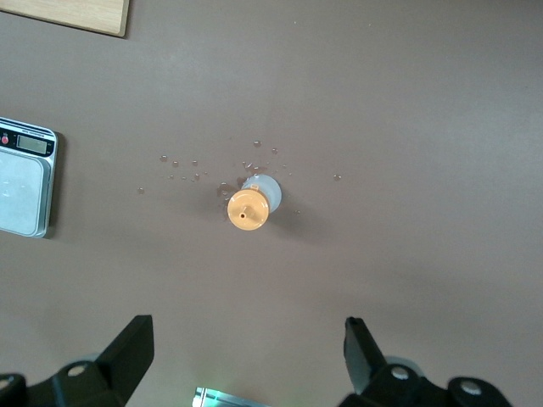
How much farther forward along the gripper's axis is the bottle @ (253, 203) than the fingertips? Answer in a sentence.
Along the tool axis, the bottle @ (253, 203) sits beyond the tool tip by 256 millimetres.
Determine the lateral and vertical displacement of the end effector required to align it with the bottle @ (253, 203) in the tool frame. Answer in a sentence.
In the gripper frame, pointing the fingers straight at the bottle @ (253, 203) calls for a shift of 12 millimetres left and 32 millimetres up.
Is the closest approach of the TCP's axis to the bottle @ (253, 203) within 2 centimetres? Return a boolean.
False
